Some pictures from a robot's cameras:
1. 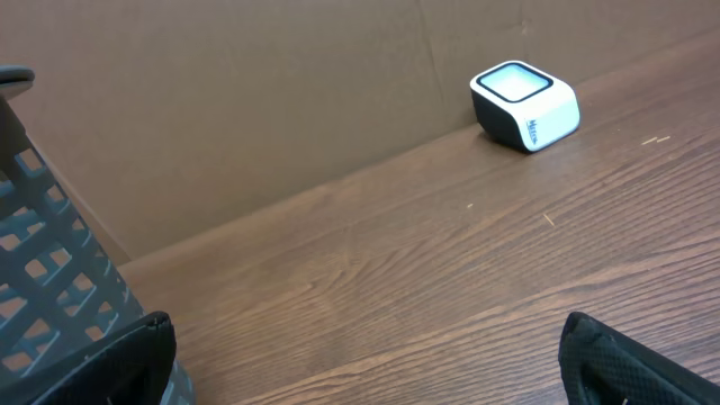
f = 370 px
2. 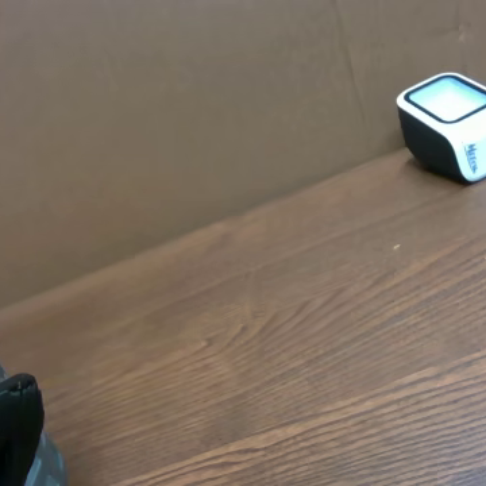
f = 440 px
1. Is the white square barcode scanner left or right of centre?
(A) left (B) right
(B)
